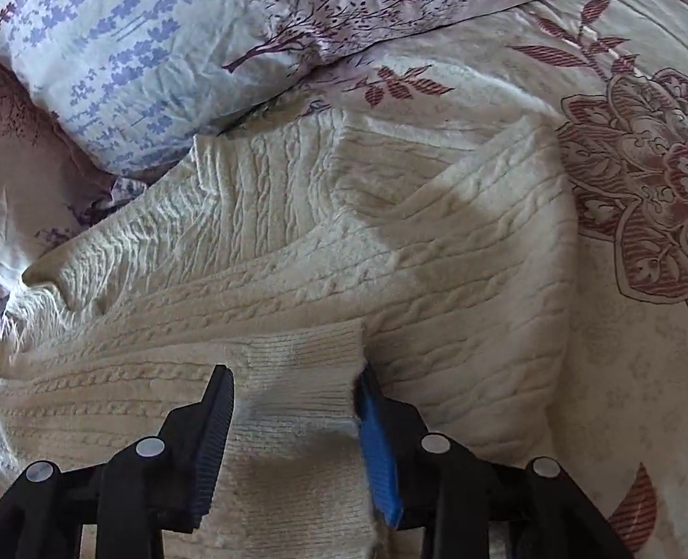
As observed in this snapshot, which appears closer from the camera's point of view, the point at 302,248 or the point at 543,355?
the point at 543,355

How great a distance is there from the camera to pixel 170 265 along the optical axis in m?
0.194

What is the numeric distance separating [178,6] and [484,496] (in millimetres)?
203

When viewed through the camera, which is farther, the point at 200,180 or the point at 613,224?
the point at 200,180

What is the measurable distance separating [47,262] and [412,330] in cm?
27.5

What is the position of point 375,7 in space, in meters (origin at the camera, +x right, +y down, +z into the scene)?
(0.020, -0.132, 0.151)

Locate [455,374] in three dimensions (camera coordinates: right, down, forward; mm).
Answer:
(32, 27, 103)

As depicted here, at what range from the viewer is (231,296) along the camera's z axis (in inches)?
6.03

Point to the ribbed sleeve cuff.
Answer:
[298, 377]

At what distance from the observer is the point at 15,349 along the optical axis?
247 mm

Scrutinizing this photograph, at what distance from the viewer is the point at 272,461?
0.110m

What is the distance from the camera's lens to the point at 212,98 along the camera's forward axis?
186 millimetres

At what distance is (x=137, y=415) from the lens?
13.5cm

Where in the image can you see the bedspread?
[674, 248]

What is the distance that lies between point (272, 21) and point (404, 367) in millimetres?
160

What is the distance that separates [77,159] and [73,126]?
0.156 feet

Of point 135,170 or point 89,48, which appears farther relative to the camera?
point 135,170

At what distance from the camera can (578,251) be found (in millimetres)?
112

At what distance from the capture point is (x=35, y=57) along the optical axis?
0.430 ft
